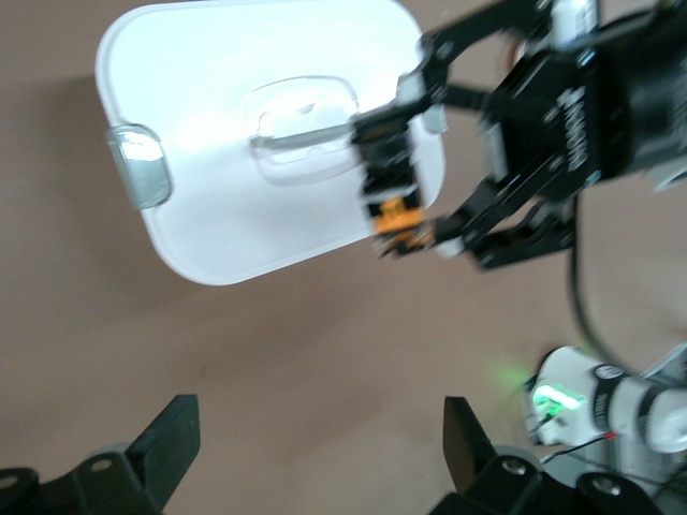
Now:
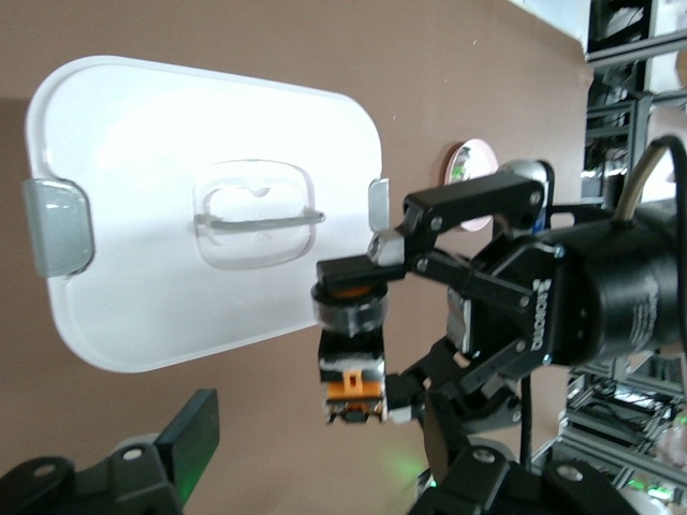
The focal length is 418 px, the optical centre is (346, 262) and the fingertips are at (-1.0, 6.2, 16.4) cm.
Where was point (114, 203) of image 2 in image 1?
[178, 138]
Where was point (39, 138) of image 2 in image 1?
[109, 91]
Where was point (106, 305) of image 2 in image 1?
[192, 227]
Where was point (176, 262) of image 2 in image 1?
[242, 184]
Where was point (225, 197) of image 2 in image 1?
[274, 119]
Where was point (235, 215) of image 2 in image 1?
[285, 132]
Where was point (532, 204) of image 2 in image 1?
[540, 10]
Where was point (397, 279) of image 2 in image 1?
[420, 112]
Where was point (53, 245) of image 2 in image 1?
[138, 181]
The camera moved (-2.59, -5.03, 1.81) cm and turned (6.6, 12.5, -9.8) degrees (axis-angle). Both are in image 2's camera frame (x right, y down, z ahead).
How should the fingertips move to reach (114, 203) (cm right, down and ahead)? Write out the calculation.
Same point in image 1: (178, 138)
Lens distortion: small
Without the rotation = (178, 138) rotated by (-6.6, -12.5, 9.8) degrees = (91, 141)
Shift in y = 141 − 203 = -62 px
Pixels from centre = 141 − 262 = -121 px
Depth = (focal length × move down − pixels from centre × move ahead) ÷ shift = (418 × (-5.03) − (-121) × 1.81) ÷ (-62) = (-2102.54 − (-219.01)) ÷ (-62) = -1883.53 ÷ (-62) = 30.4 cm
Right of the camera ≈ -17.2 cm
Down from the camera ≈ -4.3 cm
Offset = (right, down, depth) − fingertips = (-17.2, -4.3, 30.4) − (-1.0, 6.2, 16.4) = (-16.2, -10.5, 14.0) cm
Between the fingers? no
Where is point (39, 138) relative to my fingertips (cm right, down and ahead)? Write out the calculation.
Same point in image 1: (109, 91)
Lens distortion: small
Without the rotation = (109, 91) rotated by (-6.6, -12.5, 9.8) degrees = (21, 74)
Shift in y = 74 − 138 = -64 px
Pixels from centre = 74 − 262 = -188 px
Depth = (focal length × move down − pixels from centre × move ahead) ÷ shift = (418 × (-5.03) − (-188) × 1.81) ÷ (-64) = (-2102.54 − (-340.28)) ÷ (-64) = -1762.26 ÷ (-64) = 27.5 cm
Right of the camera ≈ -20.5 cm
Down from the camera ≈ -8.2 cm
Offset = (right, down, depth) − fingertips = (-20.5, -8.2, 27.5) − (-1.0, 6.2, 16.4) = (-19.5, -14.4, 11.1) cm
Between the fingers? no
